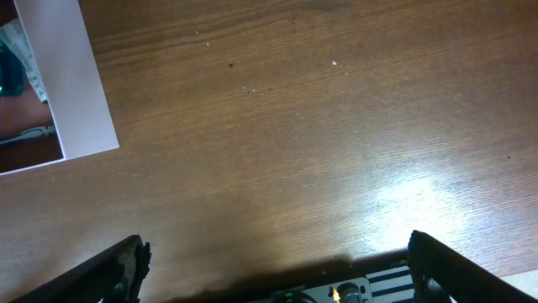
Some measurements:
**Question:** Give me the in-plane correction for aiming the gripper at the translucent teal bottle at (15, 80).
**Answer:** 0.291 m left, 0.016 m up

**Question:** How far to the left or right of where the gripper is pointing is the toothbrush at (39, 131)?
**Answer:** 0.284 m left

**Question:** I want to know how far the translucent teal bottle at (15, 80) is from the camera.
**Answer:** 0.312 m

**Question:** Is the toothbrush at (39, 131) beyond where the jaws end up after a 0.1 m advance along their pointing direction?
**Answer:** yes

